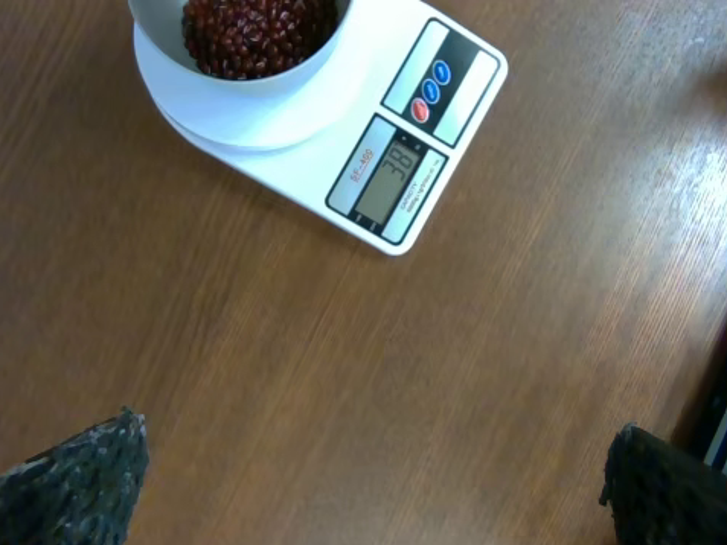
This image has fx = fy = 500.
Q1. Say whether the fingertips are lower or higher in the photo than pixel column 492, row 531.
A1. higher

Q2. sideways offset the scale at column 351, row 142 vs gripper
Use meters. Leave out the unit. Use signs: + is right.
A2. -0.021

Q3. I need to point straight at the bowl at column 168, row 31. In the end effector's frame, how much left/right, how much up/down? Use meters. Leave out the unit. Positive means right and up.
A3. -0.122, 0.074

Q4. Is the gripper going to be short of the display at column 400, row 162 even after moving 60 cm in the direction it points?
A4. no

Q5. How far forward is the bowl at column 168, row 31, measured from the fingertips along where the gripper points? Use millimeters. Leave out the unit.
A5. 239

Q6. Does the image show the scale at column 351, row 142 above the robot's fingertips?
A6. yes

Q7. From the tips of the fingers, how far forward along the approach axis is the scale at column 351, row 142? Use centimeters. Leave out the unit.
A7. 24.8

